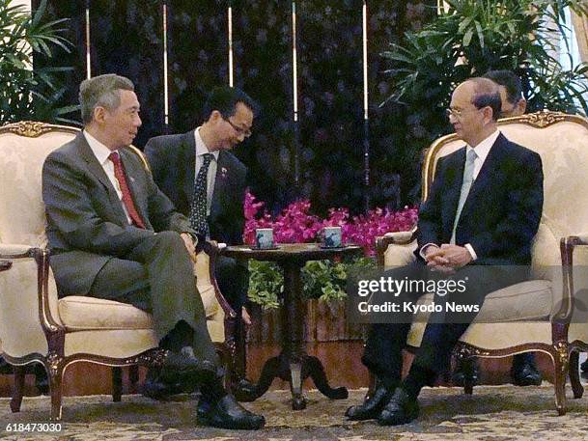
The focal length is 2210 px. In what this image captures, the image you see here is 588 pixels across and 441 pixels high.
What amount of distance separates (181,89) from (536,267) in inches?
251

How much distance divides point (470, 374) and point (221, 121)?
165cm

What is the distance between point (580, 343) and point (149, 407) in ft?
5.53

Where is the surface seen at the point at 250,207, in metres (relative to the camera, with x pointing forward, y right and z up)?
(12.94, -0.25, 0.07)

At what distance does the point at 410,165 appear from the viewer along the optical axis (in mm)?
14961

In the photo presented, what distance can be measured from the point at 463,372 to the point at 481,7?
3.38 m

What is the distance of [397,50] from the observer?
14695 mm

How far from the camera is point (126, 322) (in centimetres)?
771

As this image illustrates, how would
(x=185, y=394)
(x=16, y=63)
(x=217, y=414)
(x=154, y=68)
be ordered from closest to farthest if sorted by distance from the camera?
(x=217, y=414), (x=185, y=394), (x=16, y=63), (x=154, y=68)

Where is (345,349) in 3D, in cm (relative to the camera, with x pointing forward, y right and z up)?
(1153, 27, -67)

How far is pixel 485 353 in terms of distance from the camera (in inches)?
309

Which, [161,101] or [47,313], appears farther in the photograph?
[161,101]

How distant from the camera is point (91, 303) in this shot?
7.75 m

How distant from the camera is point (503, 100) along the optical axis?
1027 cm

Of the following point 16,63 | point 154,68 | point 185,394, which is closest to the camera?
point 185,394

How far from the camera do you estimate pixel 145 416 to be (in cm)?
808

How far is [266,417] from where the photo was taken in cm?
802

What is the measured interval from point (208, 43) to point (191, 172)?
501 centimetres

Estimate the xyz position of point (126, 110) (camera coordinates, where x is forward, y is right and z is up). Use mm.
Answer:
(8297, -627, 413)

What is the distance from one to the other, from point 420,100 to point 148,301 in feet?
16.1

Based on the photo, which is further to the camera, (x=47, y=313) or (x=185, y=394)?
(x=185, y=394)

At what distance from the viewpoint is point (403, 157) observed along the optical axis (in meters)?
15.0
